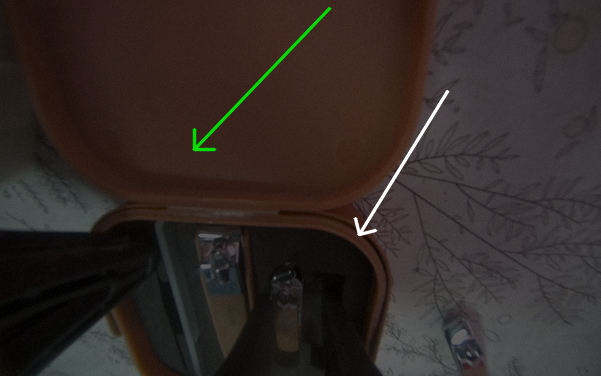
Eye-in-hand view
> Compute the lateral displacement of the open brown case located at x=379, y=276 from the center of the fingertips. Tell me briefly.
Should be 3 centimeters right.
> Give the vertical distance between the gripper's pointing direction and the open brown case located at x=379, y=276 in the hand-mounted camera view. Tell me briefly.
Looks like 3 centimeters up.
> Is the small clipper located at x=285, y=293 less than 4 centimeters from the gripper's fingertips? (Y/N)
Y
